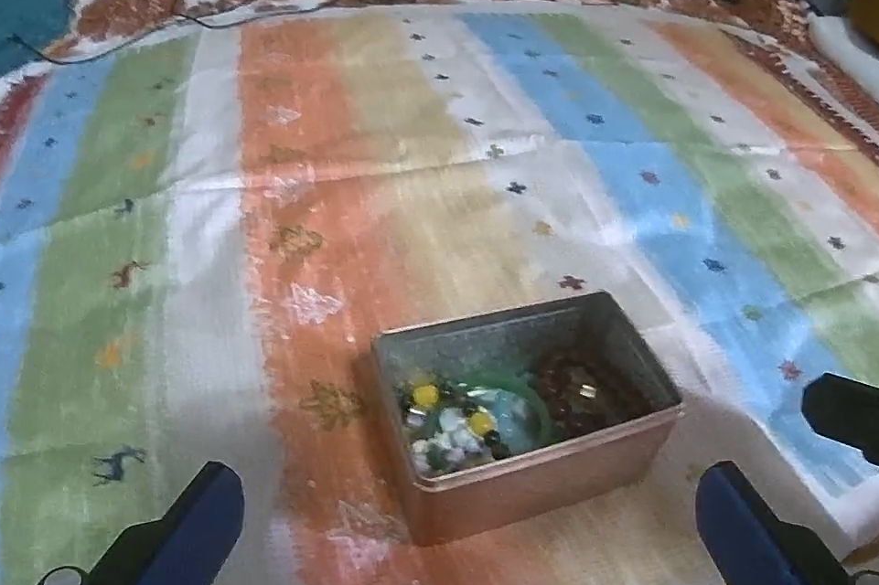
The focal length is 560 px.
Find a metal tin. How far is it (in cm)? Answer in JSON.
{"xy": [476, 500], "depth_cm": 24.7}
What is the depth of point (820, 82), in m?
0.834
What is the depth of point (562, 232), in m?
0.448
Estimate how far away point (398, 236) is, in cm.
42.7
